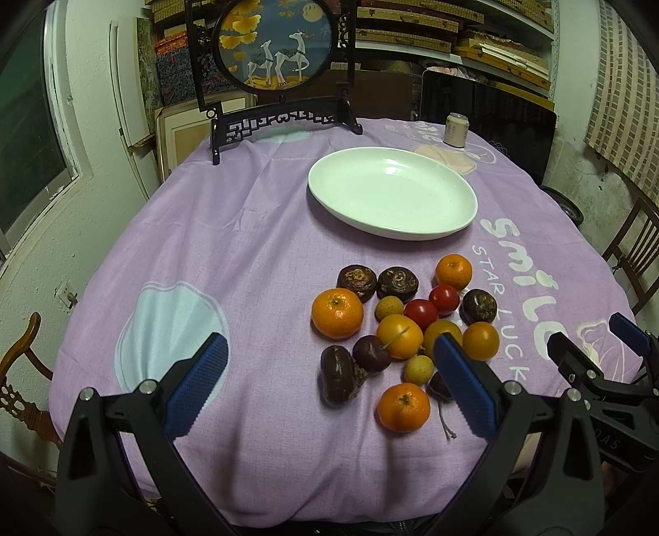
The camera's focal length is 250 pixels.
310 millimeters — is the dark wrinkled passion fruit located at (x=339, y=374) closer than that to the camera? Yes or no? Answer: yes
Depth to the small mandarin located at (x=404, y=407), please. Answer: 145 millimeters
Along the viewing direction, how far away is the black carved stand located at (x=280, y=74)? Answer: 474 millimeters
